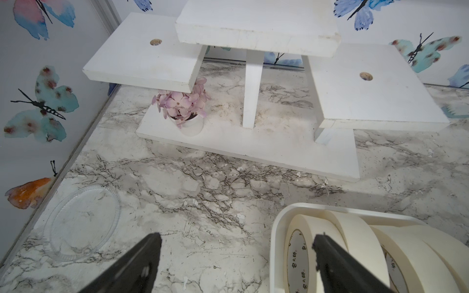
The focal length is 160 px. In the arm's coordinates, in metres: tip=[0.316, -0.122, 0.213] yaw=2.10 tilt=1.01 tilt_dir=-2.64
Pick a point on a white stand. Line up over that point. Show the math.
White stand: pixel (254, 56)
Going straight down, the gripper lands at: (230, 250)
Error right in the image ≈ 0.027 m
Error up in the image ≈ 0.215 m
Image right, in the arm's axes = (cos(yaw), sin(yaw)) = (cos(2.10), sin(2.10)) = (-0.505, 0.863)
Image up, in the arm's axes = (-sin(yaw), cos(yaw)) = (-0.863, -0.505)
Move = error right × image right + error up × image up = 0.027 × (-0.505, 0.863) + 0.215 × (-0.863, -0.505) = (-0.199, -0.085) m
New position = tip + move = (0.316, -0.122) + (-0.199, -0.085) = (0.117, -0.207) m
Distance to move = √((-0.199)² + (-0.085)²) = 0.216 m
Lined up before the move (within 0.02 m)? 0.216 ≥ 0.02, so no
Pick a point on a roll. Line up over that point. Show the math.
Roll: pixel (419, 266)
Going straight down, the gripper lands at: (230, 250)
Error right in the image ≈ 0.193 m
Error up in the image ≈ -0.017 m
Image right, in the arm's axes = (cos(yaw), sin(yaw)) = (cos(2.10), sin(2.10)) = (-0.505, 0.863)
Image up, in the arm's axes = (-sin(yaw), cos(yaw)) = (-0.863, -0.505)
Move = error right × image right + error up × image up = 0.193 × (-0.505, 0.863) + (-0.017) × (-0.863, -0.505) = (-0.083, 0.175) m
New position = tip + move = (0.316, -0.122) + (-0.083, 0.175) = (0.233, 0.053) m
Distance to move = √((-0.083)² + 0.175²) = 0.194 m
Lined up before the move (within 0.02 m)? 0.194 ≥ 0.02, so no
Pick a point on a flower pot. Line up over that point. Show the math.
Flower pot: pixel (191, 128)
Going straight down, the gripper lands at: (230, 250)
Error right in the image ≈ -0.080 m
Error up in the image ≈ 0.190 m
Image right, in the arm's axes = (cos(yaw), sin(yaw)) = (cos(2.10), sin(2.10)) = (-0.505, 0.863)
Image up, in the arm's axes = (-sin(yaw), cos(yaw)) = (-0.863, -0.505)
Move = error right × image right + error up × image up = -0.080 × (-0.505, 0.863) + 0.190 × (-0.863, -0.505) = (-0.124, -0.165) m
New position = tip + move = (0.316, -0.122) + (-0.124, -0.165) = (0.192, -0.287) m
Distance to move = √((-0.124)² + (-0.165)²) = 0.206 m
Lined up before the move (within 0.02 m)? 0.206 ≥ 0.02, so no
